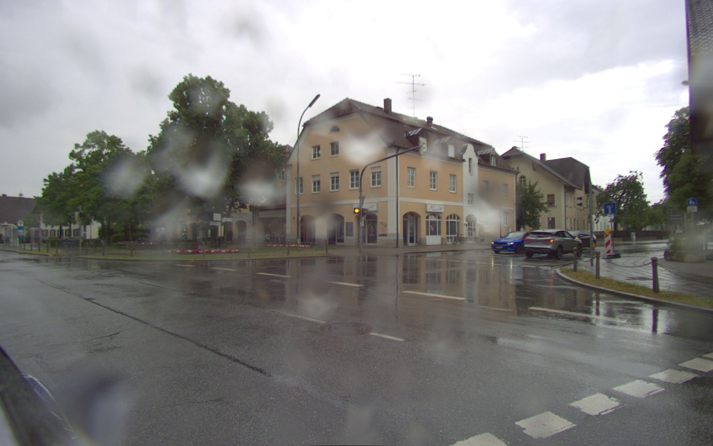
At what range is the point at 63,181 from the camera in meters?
52.4

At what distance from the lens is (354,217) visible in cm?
3203

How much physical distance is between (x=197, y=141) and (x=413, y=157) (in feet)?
56.0

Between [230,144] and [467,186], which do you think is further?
[467,186]

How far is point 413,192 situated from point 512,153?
111ft

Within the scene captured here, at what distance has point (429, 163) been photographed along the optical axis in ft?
108

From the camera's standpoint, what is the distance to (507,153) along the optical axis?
2287 inches

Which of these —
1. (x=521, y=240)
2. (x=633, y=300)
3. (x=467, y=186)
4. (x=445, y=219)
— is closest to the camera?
(x=633, y=300)

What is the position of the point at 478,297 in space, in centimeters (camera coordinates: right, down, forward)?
(1270, 736, 3685)

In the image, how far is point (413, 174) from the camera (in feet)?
104

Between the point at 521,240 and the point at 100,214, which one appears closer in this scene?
the point at 521,240

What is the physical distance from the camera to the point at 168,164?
27076 millimetres

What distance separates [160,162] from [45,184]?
38.2 m

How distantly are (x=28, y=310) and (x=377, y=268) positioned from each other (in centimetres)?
2709

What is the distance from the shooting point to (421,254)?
27.1 metres

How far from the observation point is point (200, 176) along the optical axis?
27.4 m

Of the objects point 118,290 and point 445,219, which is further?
point 445,219

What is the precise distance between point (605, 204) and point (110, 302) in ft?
75.6

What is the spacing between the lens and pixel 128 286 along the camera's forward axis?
997 centimetres

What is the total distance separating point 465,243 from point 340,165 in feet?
46.5

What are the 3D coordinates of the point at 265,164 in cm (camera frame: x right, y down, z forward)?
(-777, -504, 3368)

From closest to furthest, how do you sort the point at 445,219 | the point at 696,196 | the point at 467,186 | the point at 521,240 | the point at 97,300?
the point at 97,300
the point at 521,240
the point at 696,196
the point at 445,219
the point at 467,186

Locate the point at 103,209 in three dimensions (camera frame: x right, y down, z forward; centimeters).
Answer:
(-2530, -121, 3783)
